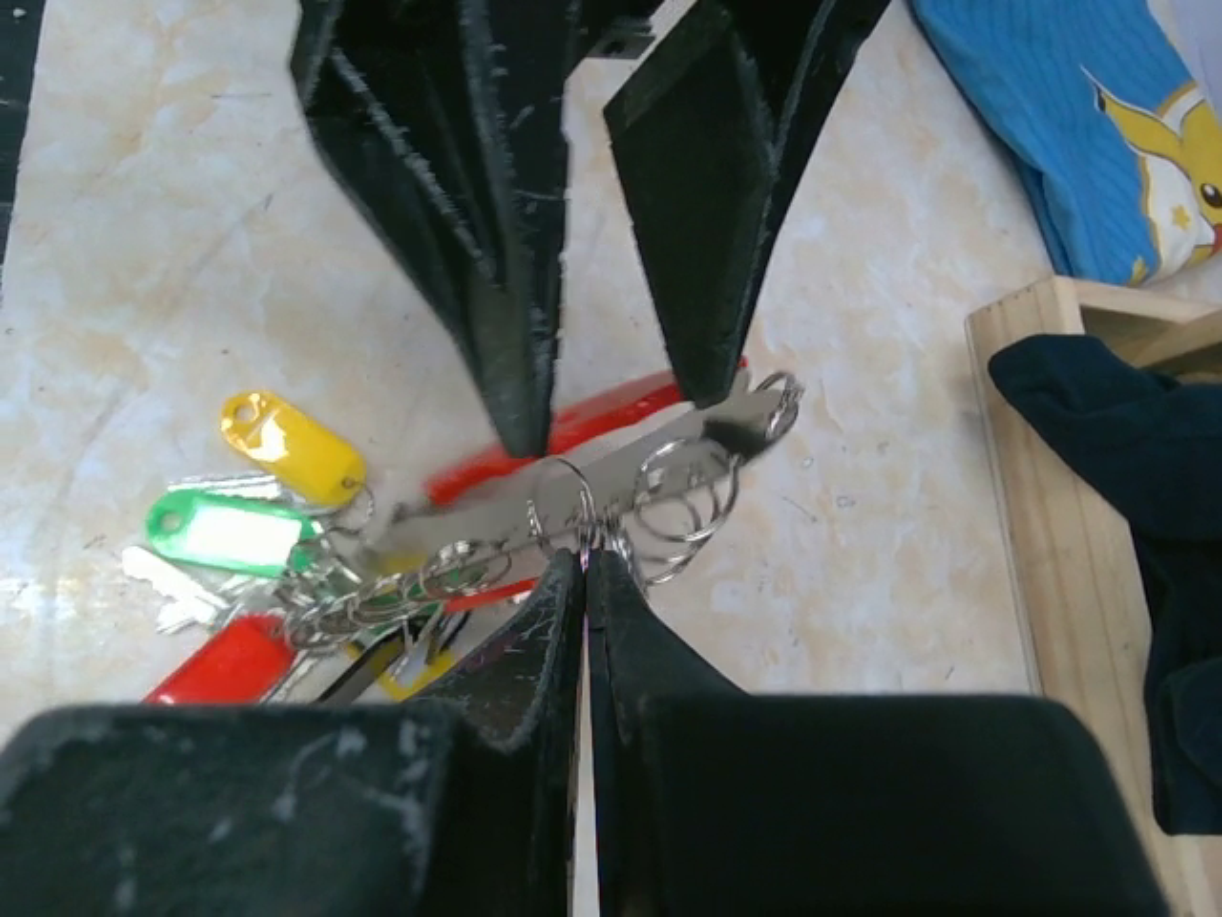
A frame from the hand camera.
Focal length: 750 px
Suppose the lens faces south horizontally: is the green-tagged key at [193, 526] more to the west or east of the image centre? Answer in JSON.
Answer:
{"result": "east"}
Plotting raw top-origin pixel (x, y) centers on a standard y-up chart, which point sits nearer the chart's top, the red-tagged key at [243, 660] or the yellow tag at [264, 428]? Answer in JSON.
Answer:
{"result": "the red-tagged key"}
